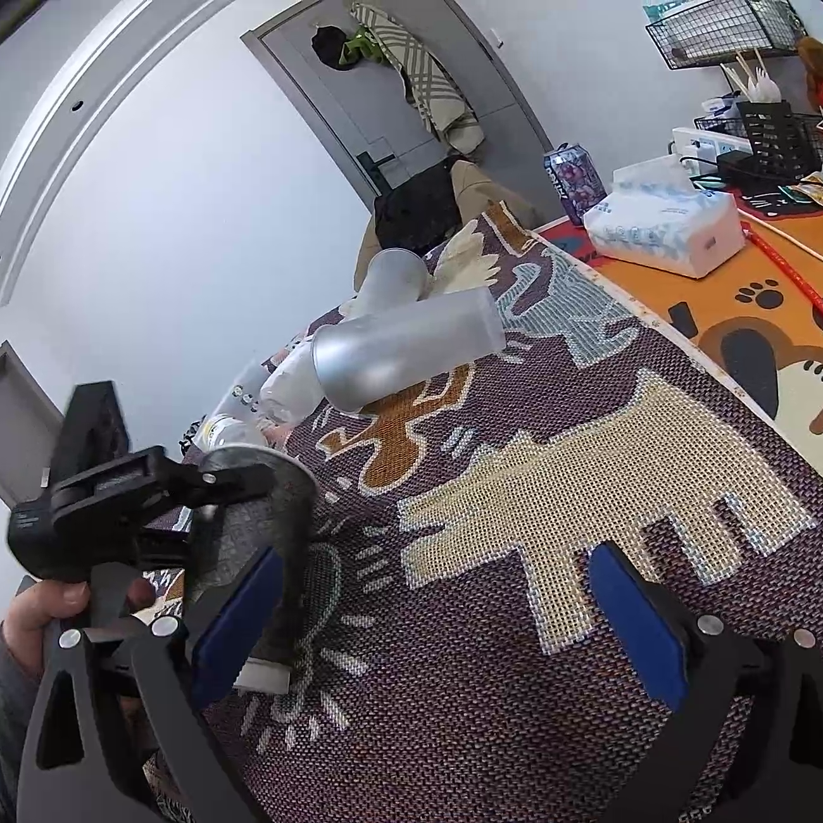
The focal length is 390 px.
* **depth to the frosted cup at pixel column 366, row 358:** 311 millimetres
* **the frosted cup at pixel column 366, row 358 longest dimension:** 156 millimetres
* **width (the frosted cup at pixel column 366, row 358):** 65 millimetres
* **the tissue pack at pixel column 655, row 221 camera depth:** 246 millimetres
